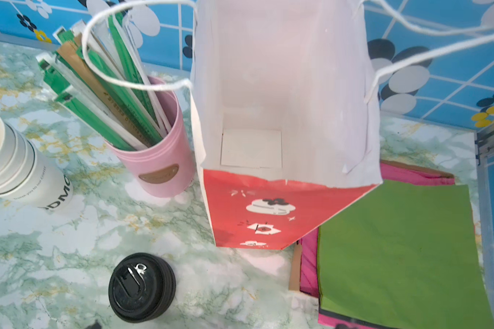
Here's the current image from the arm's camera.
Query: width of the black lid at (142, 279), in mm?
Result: Maybe 92 mm.
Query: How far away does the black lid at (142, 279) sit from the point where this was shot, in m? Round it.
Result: Looks like 0.34 m.
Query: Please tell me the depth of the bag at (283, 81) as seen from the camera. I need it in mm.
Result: That's 351 mm.
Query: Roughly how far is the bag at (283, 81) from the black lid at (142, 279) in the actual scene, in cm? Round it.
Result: ~33 cm
